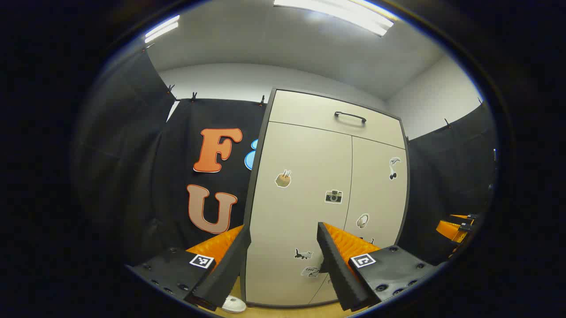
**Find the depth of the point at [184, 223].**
64.7 centimeters

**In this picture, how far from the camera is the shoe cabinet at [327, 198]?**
34.9 centimeters

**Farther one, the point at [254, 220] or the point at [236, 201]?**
The point at [236, 201]

